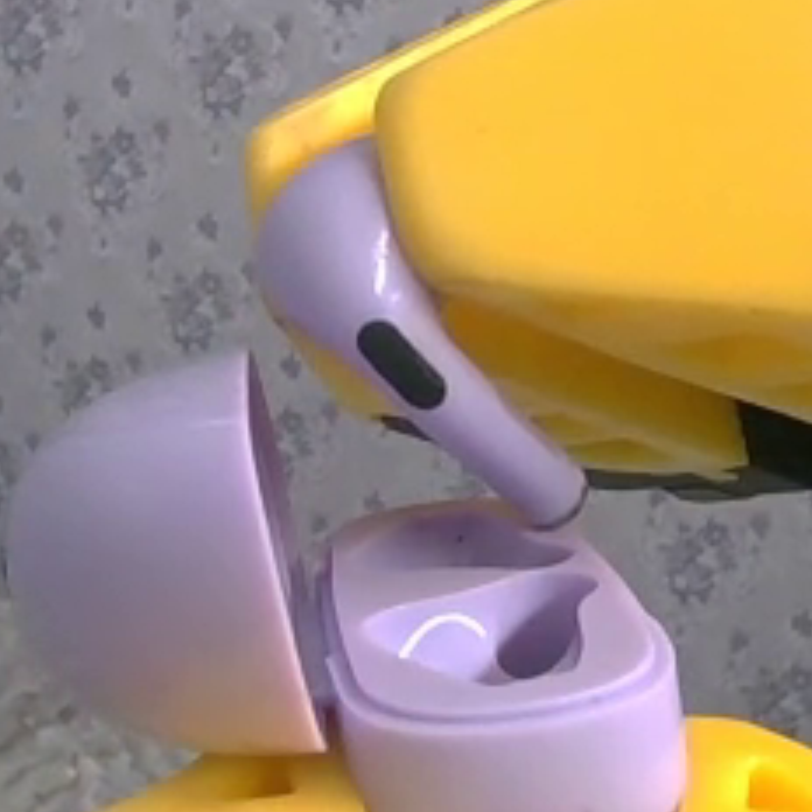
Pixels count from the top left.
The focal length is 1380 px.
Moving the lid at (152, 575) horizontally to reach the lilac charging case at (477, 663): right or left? right
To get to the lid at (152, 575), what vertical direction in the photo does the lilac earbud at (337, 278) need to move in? down
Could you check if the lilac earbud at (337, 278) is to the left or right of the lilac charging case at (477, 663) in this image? left
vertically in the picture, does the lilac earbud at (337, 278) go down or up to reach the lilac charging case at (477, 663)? down
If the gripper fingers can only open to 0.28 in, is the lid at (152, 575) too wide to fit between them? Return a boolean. true
